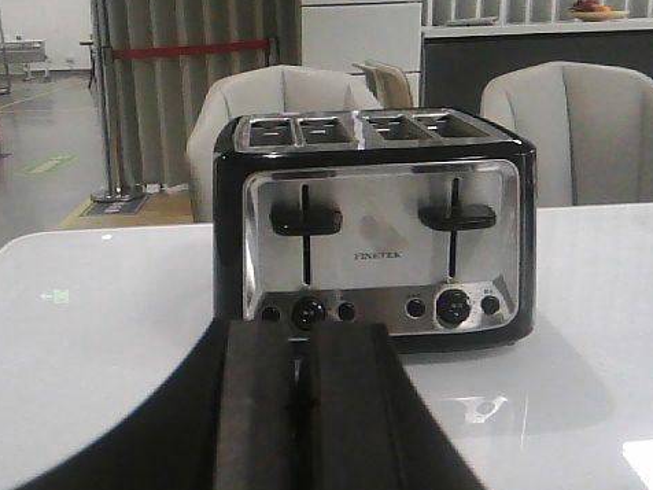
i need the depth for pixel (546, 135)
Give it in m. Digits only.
1.461
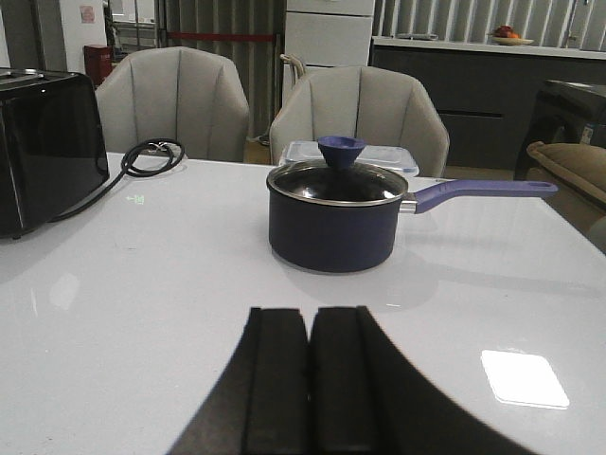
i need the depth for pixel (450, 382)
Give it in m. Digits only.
0.389
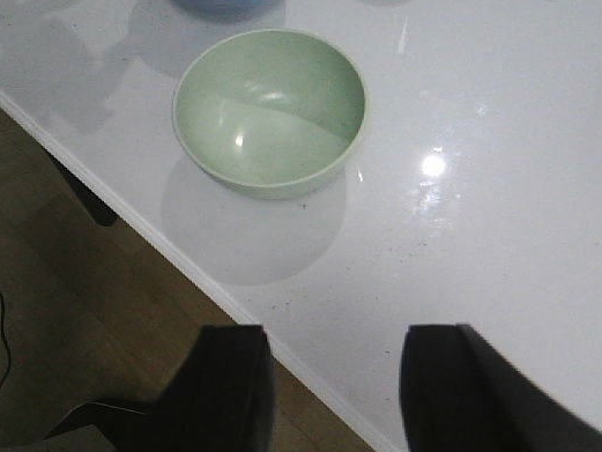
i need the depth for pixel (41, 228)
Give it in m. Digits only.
1.233
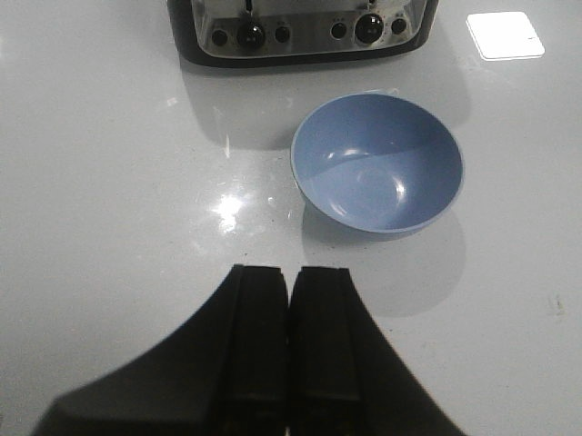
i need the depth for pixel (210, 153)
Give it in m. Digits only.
0.419
